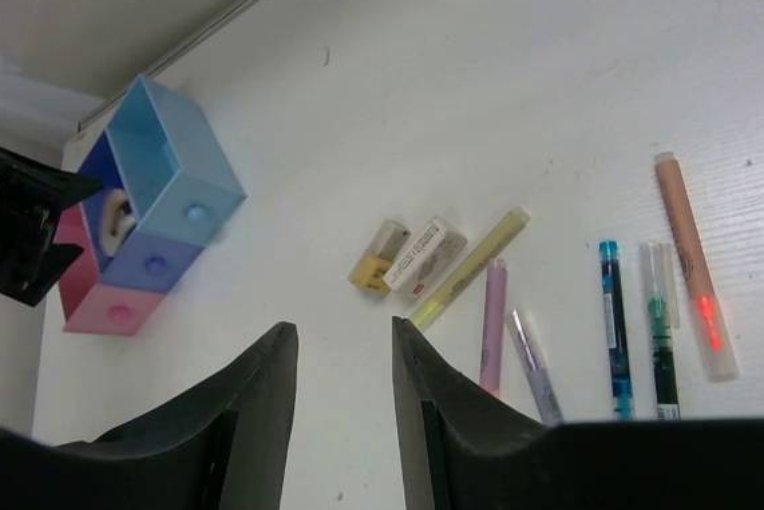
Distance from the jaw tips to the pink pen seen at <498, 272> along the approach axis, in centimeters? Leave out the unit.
12.6
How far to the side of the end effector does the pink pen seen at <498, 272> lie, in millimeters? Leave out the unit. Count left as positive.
-90
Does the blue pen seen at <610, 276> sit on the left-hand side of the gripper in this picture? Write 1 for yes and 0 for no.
0
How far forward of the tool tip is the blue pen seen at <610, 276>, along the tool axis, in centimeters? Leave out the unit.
9.7
